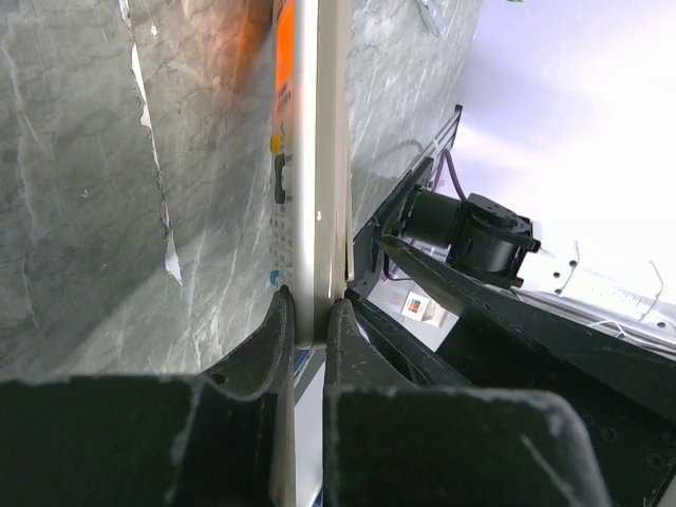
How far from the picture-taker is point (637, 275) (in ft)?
1.35

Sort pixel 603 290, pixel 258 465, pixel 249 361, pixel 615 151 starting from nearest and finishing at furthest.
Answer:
pixel 258 465, pixel 249 361, pixel 603 290, pixel 615 151

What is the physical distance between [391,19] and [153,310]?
9.57 inches

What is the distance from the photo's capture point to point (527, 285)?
1.508 ft

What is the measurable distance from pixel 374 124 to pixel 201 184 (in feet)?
0.64

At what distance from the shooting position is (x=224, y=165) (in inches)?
6.57

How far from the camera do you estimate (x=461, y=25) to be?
1.603 ft

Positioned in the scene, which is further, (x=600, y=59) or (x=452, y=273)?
(x=600, y=59)

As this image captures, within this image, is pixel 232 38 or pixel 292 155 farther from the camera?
pixel 232 38

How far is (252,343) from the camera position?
96 millimetres

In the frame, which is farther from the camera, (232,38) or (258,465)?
(232,38)

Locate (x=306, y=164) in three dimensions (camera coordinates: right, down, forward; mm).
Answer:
(-9, -27, 123)

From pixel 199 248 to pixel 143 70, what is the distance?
0.240ft

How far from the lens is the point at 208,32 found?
0.14 m

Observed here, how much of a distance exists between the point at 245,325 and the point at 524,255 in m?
0.32

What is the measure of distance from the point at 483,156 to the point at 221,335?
64.5cm

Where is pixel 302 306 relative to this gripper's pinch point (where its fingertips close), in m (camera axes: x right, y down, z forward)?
(-0.005, -0.002, -0.022)

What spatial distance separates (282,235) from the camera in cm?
14.3

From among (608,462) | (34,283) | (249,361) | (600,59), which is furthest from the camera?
(600,59)

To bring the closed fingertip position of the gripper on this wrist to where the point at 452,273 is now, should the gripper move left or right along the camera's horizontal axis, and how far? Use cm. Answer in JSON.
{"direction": "right", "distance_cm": 5.1}

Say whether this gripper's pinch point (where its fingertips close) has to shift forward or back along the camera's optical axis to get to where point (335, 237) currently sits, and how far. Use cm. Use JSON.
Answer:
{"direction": "back", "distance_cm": 2.0}

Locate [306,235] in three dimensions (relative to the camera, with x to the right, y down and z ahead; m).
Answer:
(-0.009, -0.006, 0.127)

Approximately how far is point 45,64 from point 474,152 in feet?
2.38

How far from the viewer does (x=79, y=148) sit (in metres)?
0.11

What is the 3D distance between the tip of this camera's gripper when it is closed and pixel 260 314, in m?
0.11

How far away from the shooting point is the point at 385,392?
34 millimetres

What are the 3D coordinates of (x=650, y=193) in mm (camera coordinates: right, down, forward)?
(489, -97, 637)
